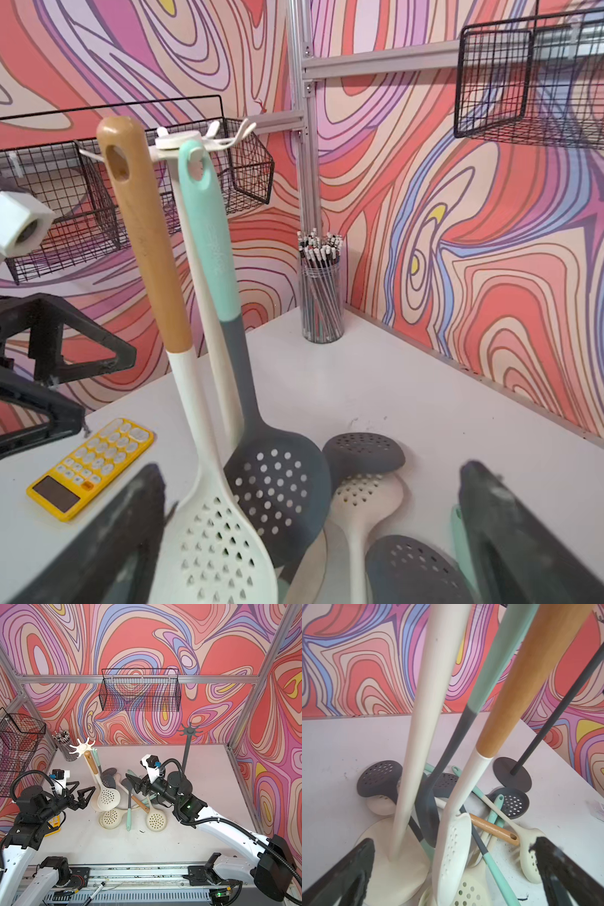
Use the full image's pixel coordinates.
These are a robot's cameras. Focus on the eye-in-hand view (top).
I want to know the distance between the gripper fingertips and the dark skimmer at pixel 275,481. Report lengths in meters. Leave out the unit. 0.264
